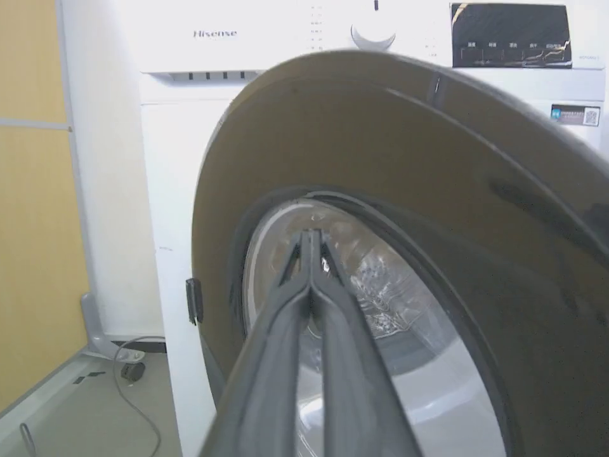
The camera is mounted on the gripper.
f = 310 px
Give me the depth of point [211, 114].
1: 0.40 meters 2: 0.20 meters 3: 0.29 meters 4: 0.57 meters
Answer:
1
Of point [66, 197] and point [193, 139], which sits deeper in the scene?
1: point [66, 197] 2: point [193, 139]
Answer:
1
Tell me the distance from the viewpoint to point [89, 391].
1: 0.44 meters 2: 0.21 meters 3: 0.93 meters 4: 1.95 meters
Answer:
3
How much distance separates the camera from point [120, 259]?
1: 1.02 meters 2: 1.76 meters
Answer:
1
